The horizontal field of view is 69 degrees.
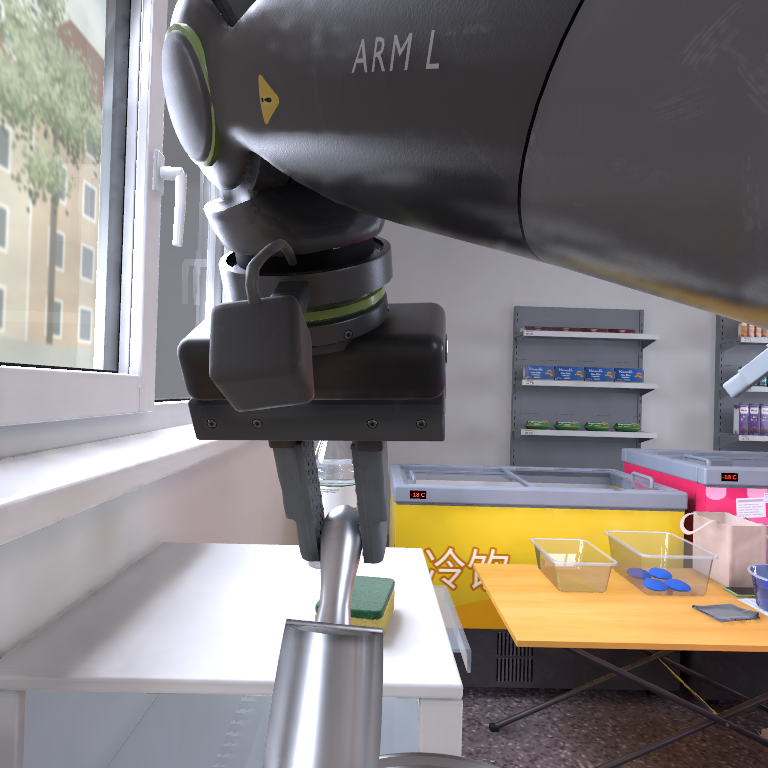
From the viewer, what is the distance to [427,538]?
79.11 inches

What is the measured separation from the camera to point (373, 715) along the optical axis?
0.837 ft

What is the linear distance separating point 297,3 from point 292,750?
0.283 meters

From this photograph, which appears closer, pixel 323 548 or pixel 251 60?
pixel 251 60

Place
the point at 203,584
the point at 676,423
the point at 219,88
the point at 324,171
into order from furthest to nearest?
the point at 676,423 > the point at 203,584 > the point at 219,88 > the point at 324,171

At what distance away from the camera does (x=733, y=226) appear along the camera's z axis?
6.8 cm

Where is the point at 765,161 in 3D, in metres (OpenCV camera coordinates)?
(0.042, -0.024, 0.061)

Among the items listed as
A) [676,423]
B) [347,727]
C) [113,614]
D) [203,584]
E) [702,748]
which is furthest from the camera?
[676,423]

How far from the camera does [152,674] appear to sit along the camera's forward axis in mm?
449

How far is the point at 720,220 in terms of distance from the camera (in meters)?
0.068

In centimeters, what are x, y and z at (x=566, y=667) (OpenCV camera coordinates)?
(66.4, 103.2, 201.6)

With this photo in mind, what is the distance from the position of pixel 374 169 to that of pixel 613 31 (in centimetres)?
6.1

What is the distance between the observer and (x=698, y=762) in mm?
1702

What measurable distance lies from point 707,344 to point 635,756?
12.030 feet

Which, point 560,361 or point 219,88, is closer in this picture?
point 219,88

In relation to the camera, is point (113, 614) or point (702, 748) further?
point (702, 748)

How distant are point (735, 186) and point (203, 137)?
0.160 meters

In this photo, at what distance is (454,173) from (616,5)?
0.124 ft

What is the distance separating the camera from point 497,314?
14.220 ft

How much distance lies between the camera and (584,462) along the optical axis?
4280 millimetres

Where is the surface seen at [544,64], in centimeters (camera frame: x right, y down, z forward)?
(2.3, -4.6, 7.9)

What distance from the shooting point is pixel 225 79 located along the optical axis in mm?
158

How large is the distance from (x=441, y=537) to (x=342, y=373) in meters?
1.887
